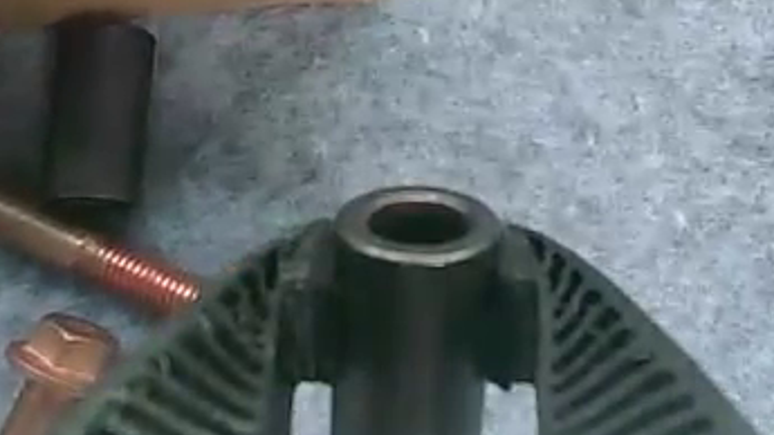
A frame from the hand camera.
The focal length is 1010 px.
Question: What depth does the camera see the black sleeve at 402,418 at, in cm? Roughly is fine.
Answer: approximately 12 centimeters

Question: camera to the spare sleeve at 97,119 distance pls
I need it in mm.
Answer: approximately 191 millimeters

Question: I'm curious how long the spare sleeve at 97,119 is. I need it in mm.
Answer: approximately 40 millimeters

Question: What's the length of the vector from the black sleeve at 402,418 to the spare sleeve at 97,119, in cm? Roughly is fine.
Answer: approximately 10 centimeters

